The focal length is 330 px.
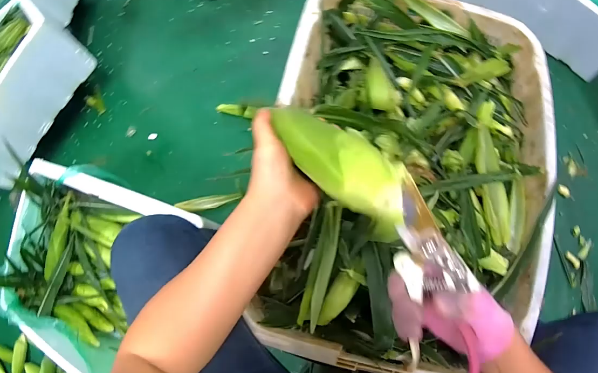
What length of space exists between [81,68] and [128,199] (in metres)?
0.664

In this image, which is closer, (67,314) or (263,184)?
(263,184)

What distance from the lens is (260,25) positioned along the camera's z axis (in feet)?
3.450

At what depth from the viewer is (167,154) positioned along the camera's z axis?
985 millimetres

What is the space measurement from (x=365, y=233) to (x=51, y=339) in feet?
2.625

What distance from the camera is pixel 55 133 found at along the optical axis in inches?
43.22

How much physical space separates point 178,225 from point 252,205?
131mm

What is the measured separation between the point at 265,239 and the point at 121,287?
19.8 cm

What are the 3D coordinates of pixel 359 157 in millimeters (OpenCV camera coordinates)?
(49, -24, 268)

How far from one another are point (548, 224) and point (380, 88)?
0.363 metres

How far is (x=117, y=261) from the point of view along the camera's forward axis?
0.342m

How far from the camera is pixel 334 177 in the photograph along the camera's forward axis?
10.88 inches

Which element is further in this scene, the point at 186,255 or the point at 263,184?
the point at 186,255

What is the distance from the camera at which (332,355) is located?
425mm

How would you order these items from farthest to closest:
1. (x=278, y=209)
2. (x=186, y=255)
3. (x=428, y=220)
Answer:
(x=186, y=255), (x=278, y=209), (x=428, y=220)

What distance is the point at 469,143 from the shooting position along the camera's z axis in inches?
20.51

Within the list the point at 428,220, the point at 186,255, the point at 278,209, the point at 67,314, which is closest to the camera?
the point at 428,220

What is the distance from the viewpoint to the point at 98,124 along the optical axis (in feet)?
3.496

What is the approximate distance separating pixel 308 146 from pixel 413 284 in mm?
159

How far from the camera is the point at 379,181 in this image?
0.258 m

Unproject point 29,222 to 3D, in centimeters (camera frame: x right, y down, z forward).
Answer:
(-76.5, 8.0, 71.2)

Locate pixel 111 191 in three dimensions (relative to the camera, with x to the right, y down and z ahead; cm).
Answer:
(-39.8, 0.3, 62.6)
